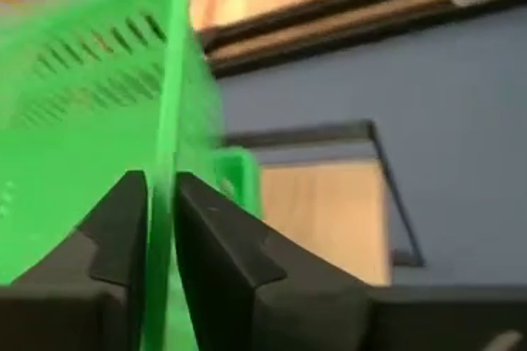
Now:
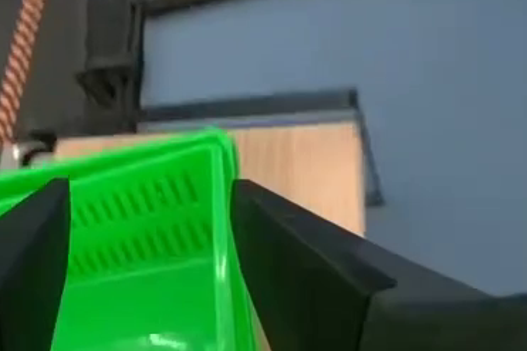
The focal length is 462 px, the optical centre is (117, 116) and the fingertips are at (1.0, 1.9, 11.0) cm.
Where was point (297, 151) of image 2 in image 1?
[320, 193]
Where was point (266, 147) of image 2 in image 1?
[291, 187]
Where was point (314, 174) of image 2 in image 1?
[336, 219]
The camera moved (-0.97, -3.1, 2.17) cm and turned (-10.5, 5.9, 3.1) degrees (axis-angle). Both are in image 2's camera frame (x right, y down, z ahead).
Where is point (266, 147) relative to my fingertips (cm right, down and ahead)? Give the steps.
Match in image 1: (291, 187)
Lens distortion: small
Without the rotation = (291, 187) rotated by (10.5, -5.9, -3.1) degrees = (238, 93)
Disparity in y = 93 - 147 = -54 px
Pixels from centre = 93 - 116 = -23 px
Depth = (focal length * move down - pixels from centre * move ahead) / disparity = (462 * (-3.1) - (-23) * 2.17) / (-54) = (-1432.2 - (-49.91)) / (-54) = -1382.29 / (-54) = 25.6 cm
Right of the camera = (x - centre x) * depth / focal length = (266 - 117) * 25.6 / 462 = 8.3 cm
Down from the camera = (y - centre y) * depth / focal length = (147 - 116) * 25.6 / 462 = 1.7 cm
From the fingertips = (right, down, depth) - fingertips = (8.3, 1.7, 25.6) - (1.0, 1.9, 11.0) = (7.3, -0.2, 14.6) cm
Between the fingers? no
